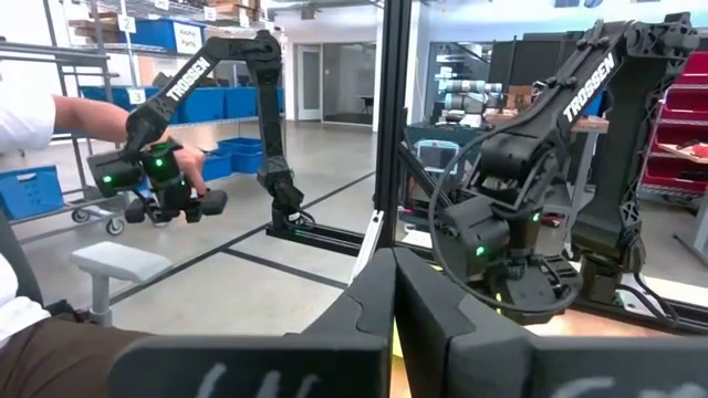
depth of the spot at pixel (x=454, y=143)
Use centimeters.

Its depth is about 202.7 cm.

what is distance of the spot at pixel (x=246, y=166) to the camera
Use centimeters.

Maybe 302.3 cm.

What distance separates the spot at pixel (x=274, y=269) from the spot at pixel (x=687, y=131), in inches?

About 130.9 in.

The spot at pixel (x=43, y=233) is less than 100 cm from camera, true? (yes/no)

No.

